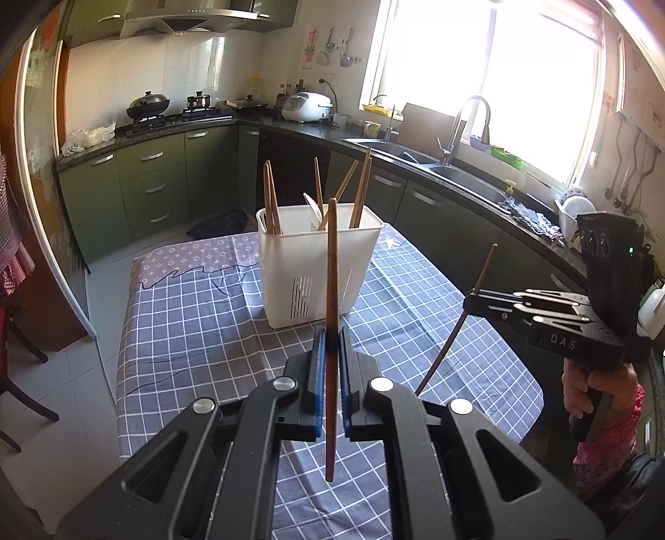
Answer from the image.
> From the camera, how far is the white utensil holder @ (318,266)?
Approximately 29.8 cm.
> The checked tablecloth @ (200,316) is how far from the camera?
It's 34.3 cm away.
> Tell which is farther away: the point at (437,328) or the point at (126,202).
The point at (126,202) is farther.
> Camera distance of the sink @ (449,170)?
About 110.9 cm from the camera.
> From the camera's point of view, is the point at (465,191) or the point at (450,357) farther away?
My answer is the point at (465,191).
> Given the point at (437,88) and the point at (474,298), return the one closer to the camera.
The point at (474,298) is closer.
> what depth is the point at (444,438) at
About 6.1 cm.
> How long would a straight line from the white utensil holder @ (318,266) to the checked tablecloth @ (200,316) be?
It's about 19.9 cm.
